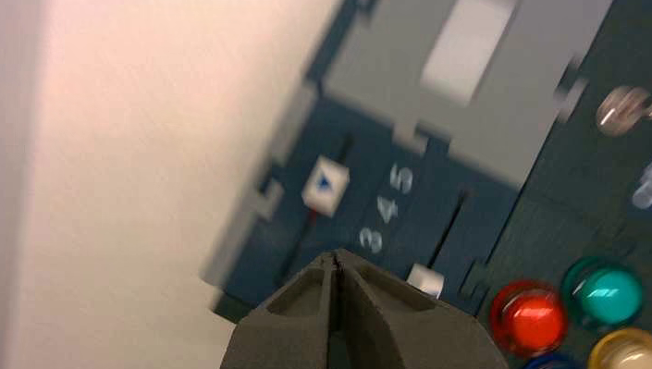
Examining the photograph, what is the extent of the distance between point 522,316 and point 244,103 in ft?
0.664

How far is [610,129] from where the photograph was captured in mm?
183

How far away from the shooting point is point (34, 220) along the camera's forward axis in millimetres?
258

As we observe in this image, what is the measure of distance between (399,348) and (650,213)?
16.8 centimetres

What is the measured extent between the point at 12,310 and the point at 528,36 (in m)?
0.342

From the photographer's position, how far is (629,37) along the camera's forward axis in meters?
0.186

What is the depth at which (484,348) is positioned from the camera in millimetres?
73

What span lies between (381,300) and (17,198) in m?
0.275

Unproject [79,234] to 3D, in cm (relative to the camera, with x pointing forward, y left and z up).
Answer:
(25.8, 16.4, -3.3)

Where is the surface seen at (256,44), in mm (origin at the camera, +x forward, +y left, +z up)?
(273, 47, 95)

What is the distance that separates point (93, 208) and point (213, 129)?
0.096 meters

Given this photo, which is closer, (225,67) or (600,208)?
(600,208)

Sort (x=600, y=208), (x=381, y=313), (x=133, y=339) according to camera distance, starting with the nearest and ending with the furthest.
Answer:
(x=381, y=313)
(x=600, y=208)
(x=133, y=339)

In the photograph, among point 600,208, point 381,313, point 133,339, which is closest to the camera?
point 381,313

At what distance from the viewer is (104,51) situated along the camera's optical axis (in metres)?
0.269

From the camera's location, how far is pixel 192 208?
0.262 meters

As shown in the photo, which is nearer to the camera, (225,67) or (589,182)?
(589,182)

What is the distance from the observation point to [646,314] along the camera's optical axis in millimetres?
176

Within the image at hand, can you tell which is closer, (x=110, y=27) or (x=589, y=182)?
(x=589, y=182)

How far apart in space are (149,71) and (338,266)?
0.709 ft

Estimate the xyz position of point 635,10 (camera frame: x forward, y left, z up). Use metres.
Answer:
(0.187, -0.138, 0.078)

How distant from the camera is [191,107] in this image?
0.268 metres

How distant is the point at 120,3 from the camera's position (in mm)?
273
